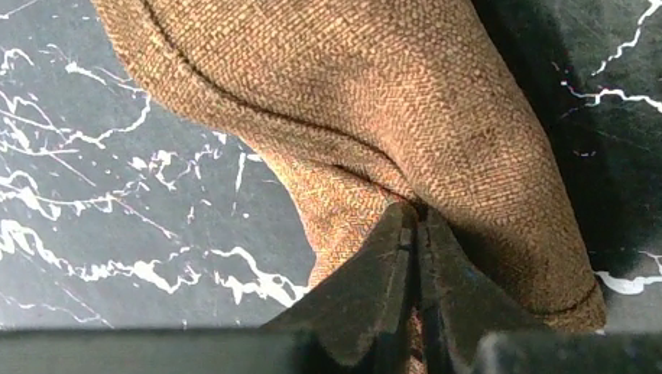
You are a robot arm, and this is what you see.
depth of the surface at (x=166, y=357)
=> approximately 3.5 cm
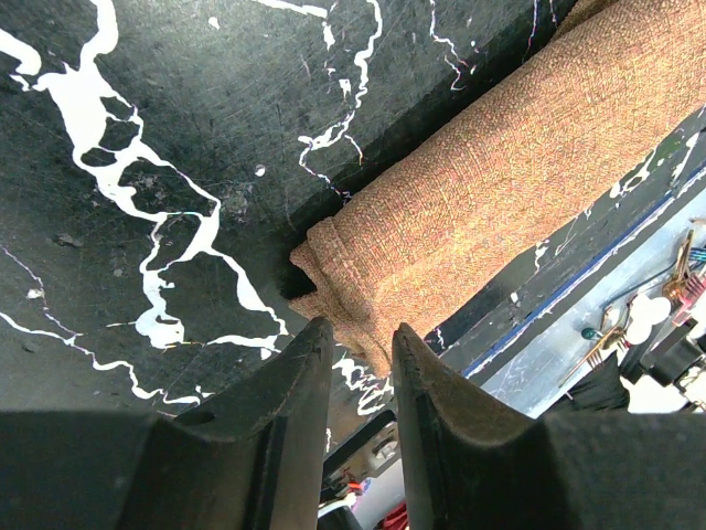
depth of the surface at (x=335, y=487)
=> approximately 34.0 cm
